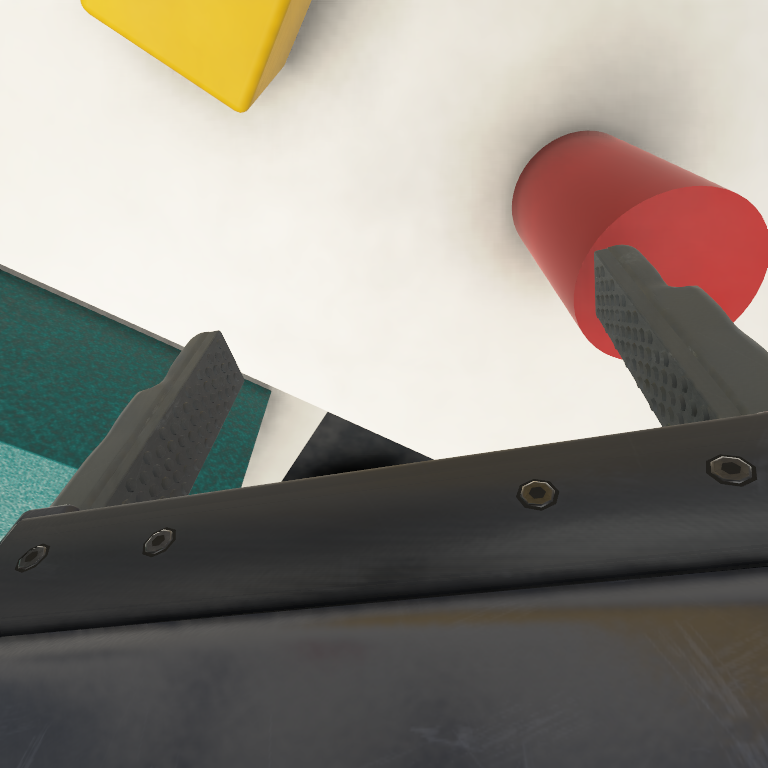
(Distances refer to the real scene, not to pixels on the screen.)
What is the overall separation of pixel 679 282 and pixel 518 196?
0.315ft

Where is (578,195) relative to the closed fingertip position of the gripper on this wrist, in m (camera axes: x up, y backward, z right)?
(0.048, -0.026, 0.063)

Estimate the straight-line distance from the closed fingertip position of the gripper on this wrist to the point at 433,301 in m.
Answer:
0.128

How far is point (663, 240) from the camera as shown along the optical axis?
157 mm

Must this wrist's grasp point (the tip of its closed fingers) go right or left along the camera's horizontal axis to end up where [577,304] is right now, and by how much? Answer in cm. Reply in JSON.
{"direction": "right", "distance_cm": 5.9}

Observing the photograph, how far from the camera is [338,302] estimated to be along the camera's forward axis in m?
0.279

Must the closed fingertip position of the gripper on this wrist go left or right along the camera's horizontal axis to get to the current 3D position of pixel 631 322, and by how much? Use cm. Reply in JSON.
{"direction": "right", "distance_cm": 5.1}

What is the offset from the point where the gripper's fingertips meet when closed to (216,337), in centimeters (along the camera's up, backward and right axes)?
(-0.5, -0.2, -5.6)

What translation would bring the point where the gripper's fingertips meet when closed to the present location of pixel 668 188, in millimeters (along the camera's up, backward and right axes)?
(39, 4, 78)

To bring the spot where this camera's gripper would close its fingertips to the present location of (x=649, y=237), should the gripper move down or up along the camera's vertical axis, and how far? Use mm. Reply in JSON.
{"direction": "up", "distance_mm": 26}

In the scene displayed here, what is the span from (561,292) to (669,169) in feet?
0.164

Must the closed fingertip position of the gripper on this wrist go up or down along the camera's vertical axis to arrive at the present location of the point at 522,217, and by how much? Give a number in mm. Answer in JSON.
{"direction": "up", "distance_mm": 56}

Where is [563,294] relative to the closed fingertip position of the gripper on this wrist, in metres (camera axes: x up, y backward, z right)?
(0.013, -0.027, 0.058)

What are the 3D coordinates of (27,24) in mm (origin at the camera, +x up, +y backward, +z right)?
(146, -209, -145)

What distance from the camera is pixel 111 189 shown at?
246mm

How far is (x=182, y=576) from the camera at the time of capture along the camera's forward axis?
0.064 m

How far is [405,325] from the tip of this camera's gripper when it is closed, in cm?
13.3

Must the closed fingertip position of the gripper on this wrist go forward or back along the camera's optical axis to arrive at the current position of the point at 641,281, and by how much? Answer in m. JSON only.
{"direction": "back", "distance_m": 0.036}

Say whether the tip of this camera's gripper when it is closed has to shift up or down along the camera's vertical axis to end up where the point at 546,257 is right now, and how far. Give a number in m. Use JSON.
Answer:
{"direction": "up", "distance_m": 0.030}
